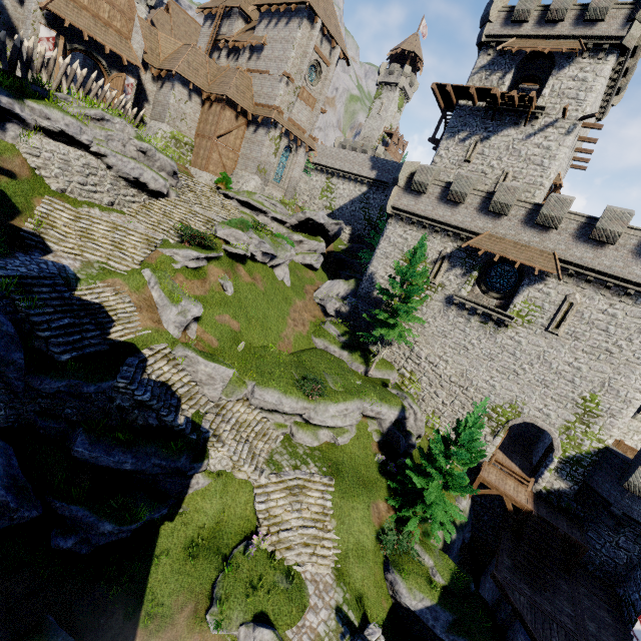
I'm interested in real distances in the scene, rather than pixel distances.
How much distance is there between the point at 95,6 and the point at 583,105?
116 feet

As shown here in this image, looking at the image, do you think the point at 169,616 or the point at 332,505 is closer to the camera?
the point at 169,616

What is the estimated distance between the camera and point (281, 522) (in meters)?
14.7

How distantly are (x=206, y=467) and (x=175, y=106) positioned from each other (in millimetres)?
29868

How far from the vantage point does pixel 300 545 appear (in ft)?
47.6

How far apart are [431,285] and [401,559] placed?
17714mm

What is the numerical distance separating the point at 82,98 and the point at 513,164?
100 feet

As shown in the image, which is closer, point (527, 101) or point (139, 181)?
point (139, 181)

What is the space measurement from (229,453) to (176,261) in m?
11.2

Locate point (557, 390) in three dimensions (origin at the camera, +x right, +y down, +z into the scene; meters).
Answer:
(15.29, 4.49, 20.69)

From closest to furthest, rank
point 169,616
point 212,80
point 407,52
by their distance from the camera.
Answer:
point 169,616 < point 212,80 < point 407,52

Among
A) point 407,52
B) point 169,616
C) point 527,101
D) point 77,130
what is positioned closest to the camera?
point 169,616

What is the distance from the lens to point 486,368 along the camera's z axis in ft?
75.2

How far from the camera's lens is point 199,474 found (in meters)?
14.1

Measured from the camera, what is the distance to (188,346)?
1669 centimetres

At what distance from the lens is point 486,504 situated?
22.1m

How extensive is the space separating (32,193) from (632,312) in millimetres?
33412

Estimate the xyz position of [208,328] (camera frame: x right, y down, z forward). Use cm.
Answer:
(-647, 44, 1858)

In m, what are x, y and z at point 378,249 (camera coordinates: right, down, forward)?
(4.91, -6.02, 27.33)

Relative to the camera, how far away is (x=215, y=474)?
47.6 ft

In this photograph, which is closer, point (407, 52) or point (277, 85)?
point (277, 85)

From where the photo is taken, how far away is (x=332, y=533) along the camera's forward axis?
15.3 m

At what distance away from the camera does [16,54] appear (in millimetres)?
16031
